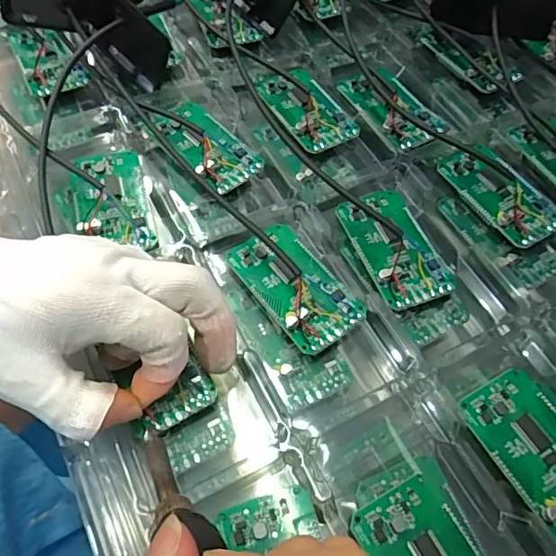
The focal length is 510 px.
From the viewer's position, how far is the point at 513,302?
0.910 feet

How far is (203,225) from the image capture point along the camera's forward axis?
30.4cm

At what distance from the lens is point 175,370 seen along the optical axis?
0.212 metres

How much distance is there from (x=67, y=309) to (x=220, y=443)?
9.6cm

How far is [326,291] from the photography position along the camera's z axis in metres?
0.264

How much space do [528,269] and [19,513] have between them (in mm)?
321

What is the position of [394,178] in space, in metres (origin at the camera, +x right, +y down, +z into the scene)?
(0.073, -0.062, 0.317)

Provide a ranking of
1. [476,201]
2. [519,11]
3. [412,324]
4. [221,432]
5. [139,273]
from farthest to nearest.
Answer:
[519,11] > [476,201] > [412,324] > [221,432] > [139,273]

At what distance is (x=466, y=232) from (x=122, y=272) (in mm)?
202

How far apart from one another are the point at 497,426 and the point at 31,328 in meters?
0.201

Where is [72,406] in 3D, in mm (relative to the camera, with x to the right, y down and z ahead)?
(-78, 49, 194)

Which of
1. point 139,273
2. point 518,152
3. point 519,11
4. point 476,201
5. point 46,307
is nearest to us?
point 46,307

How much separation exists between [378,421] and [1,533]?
7.64 inches

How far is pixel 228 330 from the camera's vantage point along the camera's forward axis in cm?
22.3

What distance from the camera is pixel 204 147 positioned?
309 millimetres

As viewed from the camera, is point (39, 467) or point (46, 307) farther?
point (39, 467)

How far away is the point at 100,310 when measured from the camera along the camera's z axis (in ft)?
0.629

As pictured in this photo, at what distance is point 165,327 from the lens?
0.670ft

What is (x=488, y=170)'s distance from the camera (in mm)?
310

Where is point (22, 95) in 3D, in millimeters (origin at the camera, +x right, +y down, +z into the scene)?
(-179, -127, 356)

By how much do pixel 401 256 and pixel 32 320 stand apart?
0.183 m

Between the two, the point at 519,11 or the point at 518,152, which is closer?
the point at 518,152

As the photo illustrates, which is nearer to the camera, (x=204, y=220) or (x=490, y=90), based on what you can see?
(x=204, y=220)
